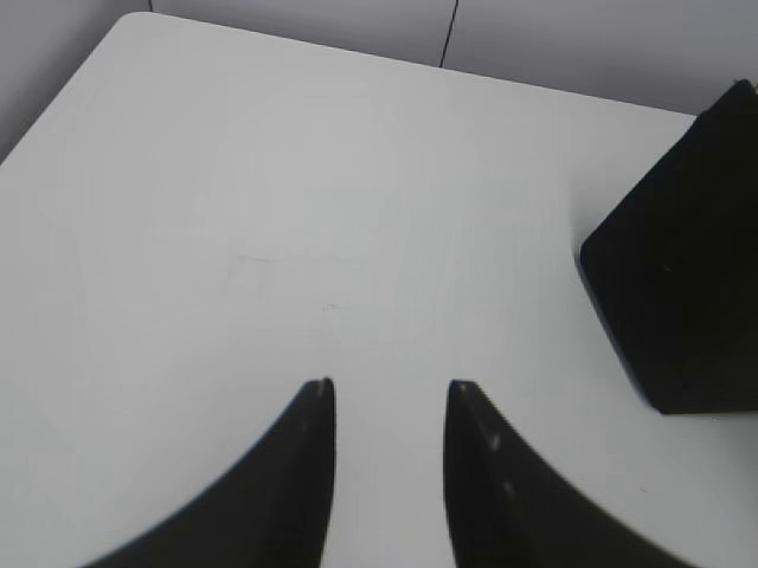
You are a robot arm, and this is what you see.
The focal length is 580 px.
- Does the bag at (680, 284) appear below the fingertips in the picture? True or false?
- false
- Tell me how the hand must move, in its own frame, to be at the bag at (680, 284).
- 0.180m to the right, 0.064m down and 0.234m forward
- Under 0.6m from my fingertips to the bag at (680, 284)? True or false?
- true
